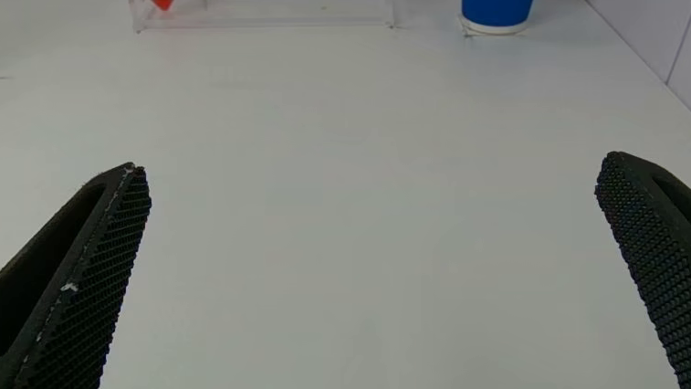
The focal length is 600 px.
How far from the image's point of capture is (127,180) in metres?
0.12

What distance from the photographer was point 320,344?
0.858 ft

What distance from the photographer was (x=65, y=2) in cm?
59.3

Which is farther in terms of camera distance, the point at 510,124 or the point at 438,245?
the point at 510,124

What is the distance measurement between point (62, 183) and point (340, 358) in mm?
210

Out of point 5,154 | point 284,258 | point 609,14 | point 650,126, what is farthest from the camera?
point 609,14

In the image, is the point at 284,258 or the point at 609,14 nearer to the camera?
the point at 284,258

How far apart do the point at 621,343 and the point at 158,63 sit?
39.1 centimetres

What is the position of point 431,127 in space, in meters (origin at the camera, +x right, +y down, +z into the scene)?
(0.058, -0.045, 0.404)

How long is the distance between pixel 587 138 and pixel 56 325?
0.38 metres

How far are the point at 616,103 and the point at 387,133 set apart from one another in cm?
17.2

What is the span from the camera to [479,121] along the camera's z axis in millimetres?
411

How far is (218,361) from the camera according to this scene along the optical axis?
0.25 m

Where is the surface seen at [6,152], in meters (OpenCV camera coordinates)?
(-0.222, -0.028, 0.381)

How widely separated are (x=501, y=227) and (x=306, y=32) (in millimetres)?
287

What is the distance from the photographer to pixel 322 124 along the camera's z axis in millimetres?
408

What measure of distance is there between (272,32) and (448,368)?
0.37 m

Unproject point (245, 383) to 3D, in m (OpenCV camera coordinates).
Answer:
(-0.042, 0.079, 0.246)

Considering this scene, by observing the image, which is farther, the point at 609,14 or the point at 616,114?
the point at 609,14

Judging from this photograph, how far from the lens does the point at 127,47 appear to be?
505mm

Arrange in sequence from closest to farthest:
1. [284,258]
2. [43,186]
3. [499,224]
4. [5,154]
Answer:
[284,258]
[499,224]
[43,186]
[5,154]

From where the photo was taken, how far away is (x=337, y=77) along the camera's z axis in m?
0.46

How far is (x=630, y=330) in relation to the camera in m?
0.27
